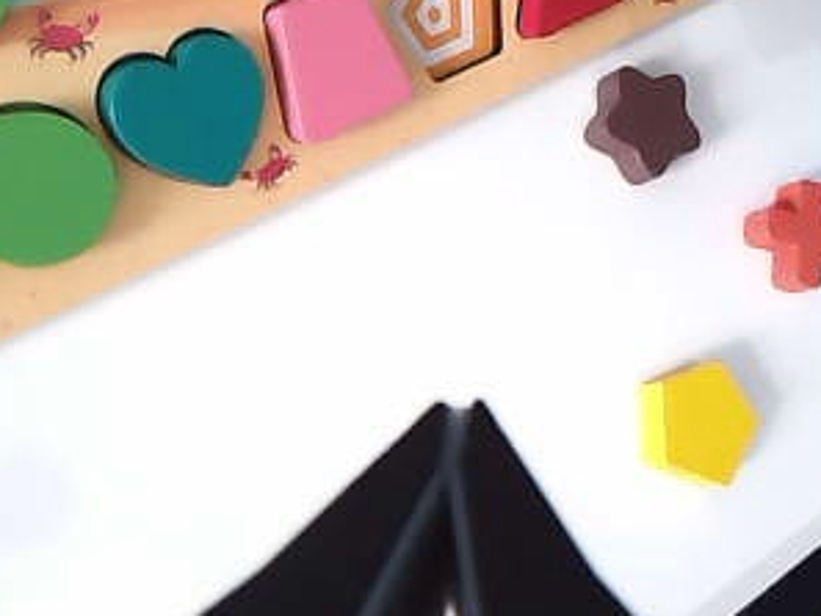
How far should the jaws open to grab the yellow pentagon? 3.4cm
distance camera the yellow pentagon 33.1cm
